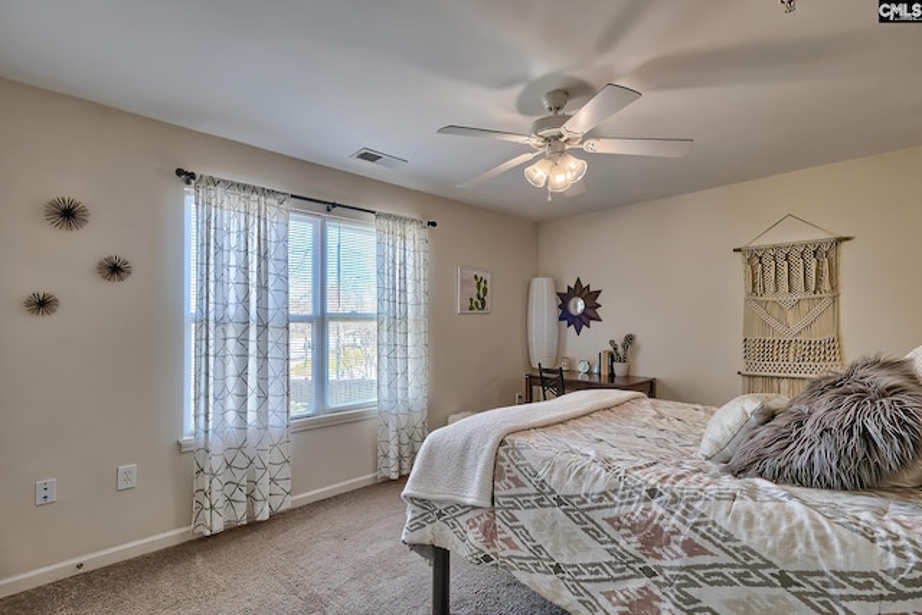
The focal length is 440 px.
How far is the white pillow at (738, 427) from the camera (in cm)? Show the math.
Endpoints: (705, 459), (773, 393)
Actual size ≈ 34.3 cm
Apparent size = sqrt((773 - 705)^2 + (459 - 393)^2) = 95 px
Depth = focal length * actual size / apparent size = 440 * 34.3 / 95 = 158.9 cm
